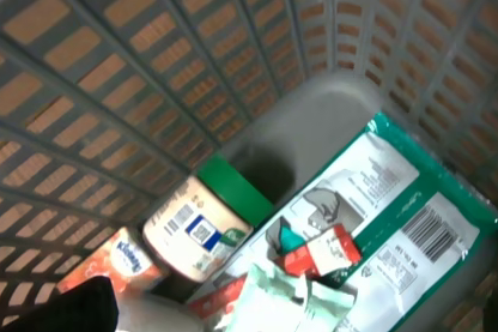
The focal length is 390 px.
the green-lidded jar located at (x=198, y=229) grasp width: 81mm
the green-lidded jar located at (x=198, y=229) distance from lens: 282mm
